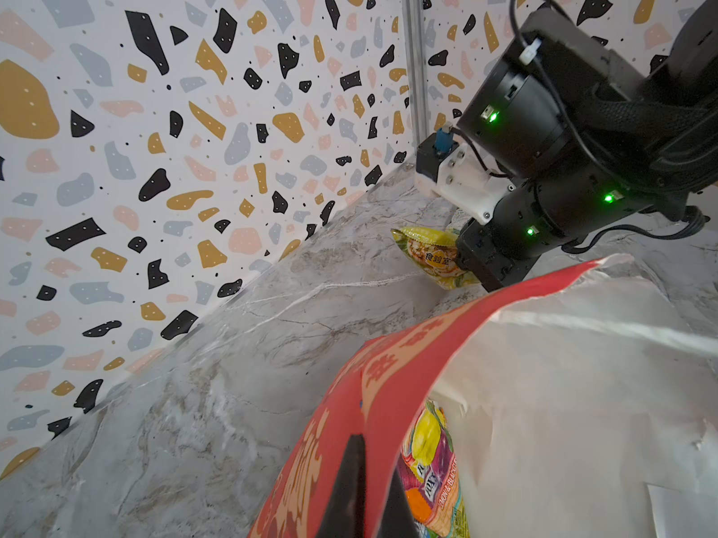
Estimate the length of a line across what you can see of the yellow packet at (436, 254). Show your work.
True size ≈ 5.6 cm
Endpoints: (423, 270), (455, 233)
Size in the image = √((455 - 423)² + (270 - 233)²) = 49 px
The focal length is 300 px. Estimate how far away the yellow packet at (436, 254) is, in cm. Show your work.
Depth = focal length × true size / size in the image = 300 × 5.6 / 49 = 34.3 cm
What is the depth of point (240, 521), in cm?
31.3
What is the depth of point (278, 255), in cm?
61.9
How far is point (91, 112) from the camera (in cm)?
35.3
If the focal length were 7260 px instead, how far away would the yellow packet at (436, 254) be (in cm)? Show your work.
Depth = focal length × true size / size in the image = 7260 × 5.6 / 49 = 829.7 cm
